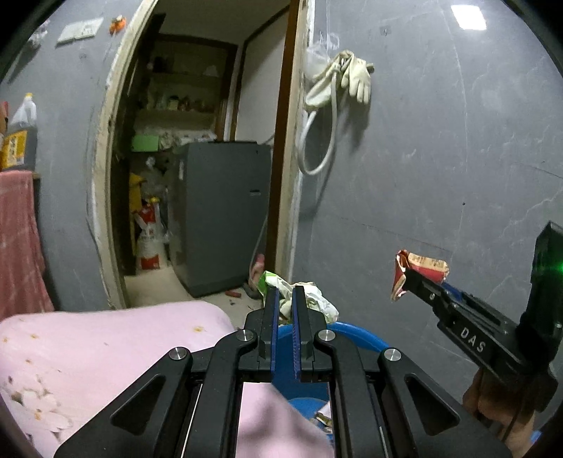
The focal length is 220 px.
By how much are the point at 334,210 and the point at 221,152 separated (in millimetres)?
628

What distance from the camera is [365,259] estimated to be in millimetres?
747

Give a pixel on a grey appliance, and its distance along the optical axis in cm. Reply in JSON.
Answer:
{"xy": [225, 215], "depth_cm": 111.2}

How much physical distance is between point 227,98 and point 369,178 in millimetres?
1627

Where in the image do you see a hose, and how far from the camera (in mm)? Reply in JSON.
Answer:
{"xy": [334, 105], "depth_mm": 673}

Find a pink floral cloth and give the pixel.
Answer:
(106, 349)

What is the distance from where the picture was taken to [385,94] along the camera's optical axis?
1.890 ft

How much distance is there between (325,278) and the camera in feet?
3.019

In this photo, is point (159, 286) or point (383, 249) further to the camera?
point (159, 286)

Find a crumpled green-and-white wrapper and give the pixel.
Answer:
(310, 299)

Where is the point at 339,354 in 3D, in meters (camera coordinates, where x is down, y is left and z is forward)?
(0.039, -0.019, 0.063)

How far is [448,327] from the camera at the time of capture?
0.309ft

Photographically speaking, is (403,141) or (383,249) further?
(383,249)

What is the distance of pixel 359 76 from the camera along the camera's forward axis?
560 millimetres

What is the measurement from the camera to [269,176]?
1233mm

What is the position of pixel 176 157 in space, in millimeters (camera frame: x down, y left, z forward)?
(-460, 617, 1081)

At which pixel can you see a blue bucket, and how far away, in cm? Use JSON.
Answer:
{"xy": [355, 333], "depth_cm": 39.3}

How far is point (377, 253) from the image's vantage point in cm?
70.2

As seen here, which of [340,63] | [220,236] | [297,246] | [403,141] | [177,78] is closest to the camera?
[403,141]

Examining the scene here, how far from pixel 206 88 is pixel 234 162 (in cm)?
120.4

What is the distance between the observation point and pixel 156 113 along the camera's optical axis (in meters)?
1.397

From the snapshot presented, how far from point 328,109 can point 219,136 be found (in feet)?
4.281
